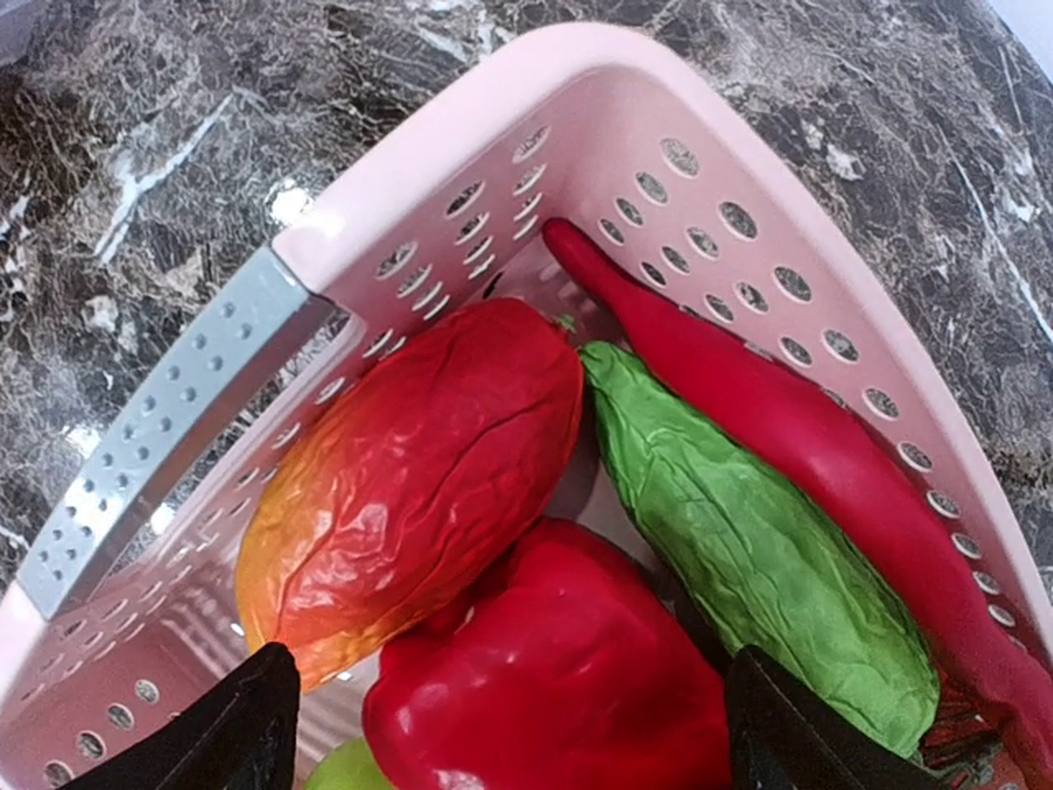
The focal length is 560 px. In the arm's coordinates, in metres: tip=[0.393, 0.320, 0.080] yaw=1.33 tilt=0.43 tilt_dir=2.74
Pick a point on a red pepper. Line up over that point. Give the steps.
Red pepper: at (568, 683)
Where the gripper would land: (513, 682)
Gap right in the image ≈ 0.010 m
Gap up in the image ≈ -0.001 m
Image right, in the arm's axes = (cos(yaw), sin(yaw)) = (cos(1.33), sin(1.33)) = (0.238, 0.971)
Image up, in the arm's axes = (-sin(yaw), cos(yaw)) = (-0.971, 0.238)
Move = gap right × image right + gap up × image up = 0.010 × (0.238, 0.971) + (-0.001) × (-0.971, 0.238) = (0.003, 0.009) m
Goal = tip + move = (0.393, 0.320) + (0.003, 0.009) = (0.396, 0.329) m
Length of the move = √(0.003² + 0.009²) = 0.009 m
Already lined up (within 0.02 m)? 0.009 < 0.02, so yes
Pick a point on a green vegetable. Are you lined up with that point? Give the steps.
Green vegetable: at (762, 560)
Where the gripper would land: (513, 682)
Gap right in the image ≈ 0.054 m
Gap up in the image ≈ 0.016 m
Image right, in the arm's axes = (cos(yaw), sin(yaw)) = (cos(1.33), sin(1.33)) = (0.238, 0.971)
Image up, in the arm's axes = (-sin(yaw), cos(yaw)) = (-0.971, 0.238)
Move = gap right × image right + gap up × image up = 0.054 × (0.238, 0.971) + 0.016 × (-0.971, 0.238) = (-0.003, 0.056) m
Goal = tip + move = (0.393, 0.320) + (-0.003, 0.056) = (0.390, 0.376) m
Length of the move = √((-0.003)² + 0.056²) = 0.056 m
Lined up (within 0.02 m)? 0.056 ≥ 0.02, so no
